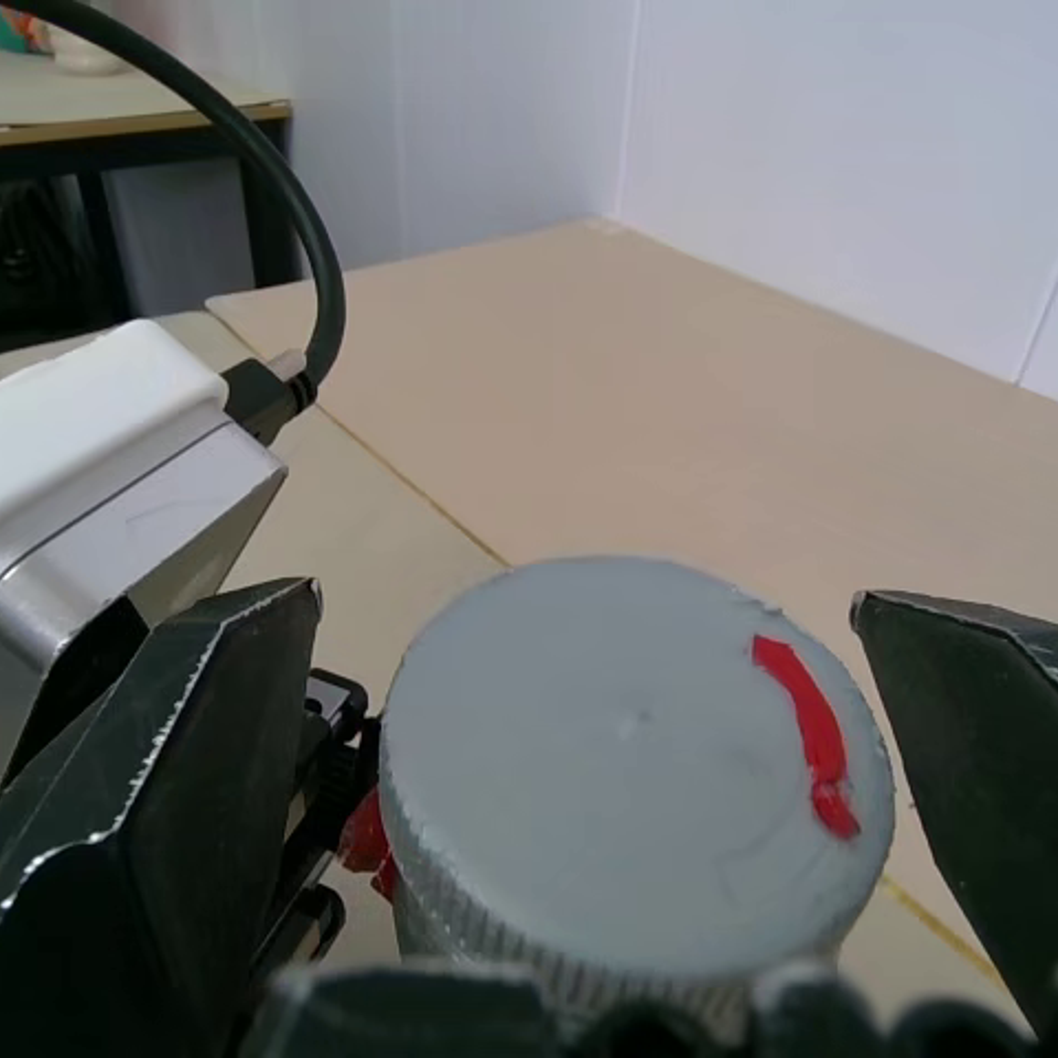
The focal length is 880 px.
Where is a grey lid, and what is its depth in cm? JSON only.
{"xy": [598, 776], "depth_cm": 6.4}
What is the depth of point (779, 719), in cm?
7.6
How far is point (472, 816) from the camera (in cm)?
6.6
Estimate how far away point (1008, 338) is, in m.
0.57
